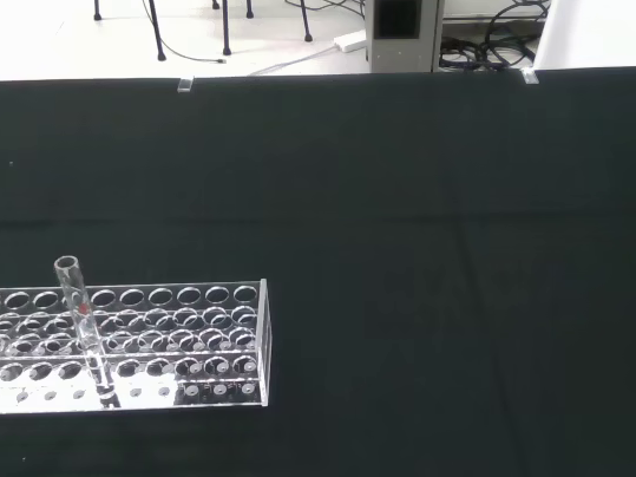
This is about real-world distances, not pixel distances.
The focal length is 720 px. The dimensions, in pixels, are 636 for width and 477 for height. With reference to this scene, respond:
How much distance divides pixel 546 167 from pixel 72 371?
58.7 cm

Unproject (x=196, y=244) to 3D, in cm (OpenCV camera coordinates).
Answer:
(-13.0, 0.7, 77.9)

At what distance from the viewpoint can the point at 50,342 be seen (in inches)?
24.55

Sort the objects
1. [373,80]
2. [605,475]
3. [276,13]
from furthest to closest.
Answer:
1. [276,13]
2. [373,80]
3. [605,475]

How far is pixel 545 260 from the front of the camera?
74.9cm

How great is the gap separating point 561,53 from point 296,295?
58.86 inches

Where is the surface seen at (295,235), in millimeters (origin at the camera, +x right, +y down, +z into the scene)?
(-25, -3, 788)

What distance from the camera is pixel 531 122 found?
958mm

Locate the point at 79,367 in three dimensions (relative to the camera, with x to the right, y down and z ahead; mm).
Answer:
(-203, 110, 624)

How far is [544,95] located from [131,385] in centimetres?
70.1

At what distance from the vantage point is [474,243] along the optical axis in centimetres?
77.1

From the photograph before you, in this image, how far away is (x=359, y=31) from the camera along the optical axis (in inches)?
110.69

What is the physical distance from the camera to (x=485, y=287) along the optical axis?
719mm

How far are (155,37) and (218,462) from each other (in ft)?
7.66

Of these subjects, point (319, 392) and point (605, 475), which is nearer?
point (605, 475)

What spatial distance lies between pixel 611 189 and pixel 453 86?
296 millimetres

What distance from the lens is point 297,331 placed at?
2.232 feet

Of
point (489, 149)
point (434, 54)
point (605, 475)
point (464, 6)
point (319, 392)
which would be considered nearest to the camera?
point (605, 475)

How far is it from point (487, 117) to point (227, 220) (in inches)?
15.54

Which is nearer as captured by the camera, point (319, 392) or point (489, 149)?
point (319, 392)

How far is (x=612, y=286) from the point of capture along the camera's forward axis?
0.72 metres

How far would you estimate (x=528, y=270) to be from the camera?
0.74m

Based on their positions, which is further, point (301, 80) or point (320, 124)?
point (301, 80)
